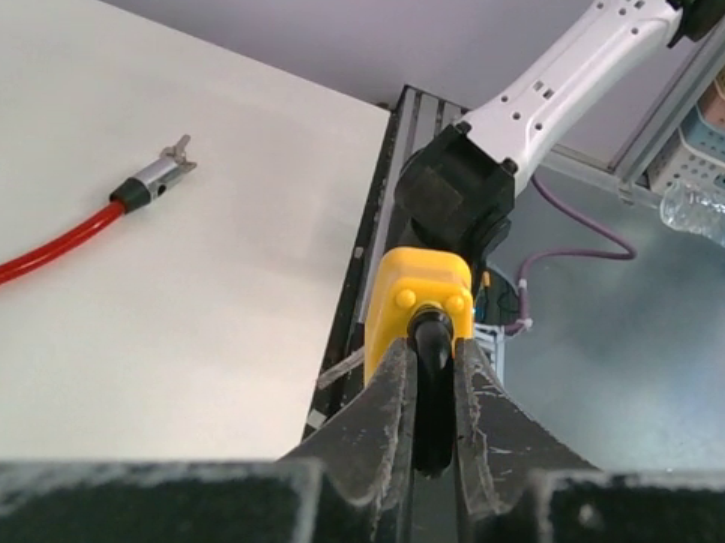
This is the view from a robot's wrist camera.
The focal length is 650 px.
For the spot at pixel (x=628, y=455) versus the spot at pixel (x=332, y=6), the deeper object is the spot at pixel (x=332, y=6).
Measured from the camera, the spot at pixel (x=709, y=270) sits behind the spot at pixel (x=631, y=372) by 15.2cm.
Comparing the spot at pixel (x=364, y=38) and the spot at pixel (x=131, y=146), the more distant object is the spot at pixel (x=364, y=38).
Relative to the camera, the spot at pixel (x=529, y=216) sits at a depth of 69.5cm.
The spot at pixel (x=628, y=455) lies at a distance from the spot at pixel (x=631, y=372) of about 9.3cm.
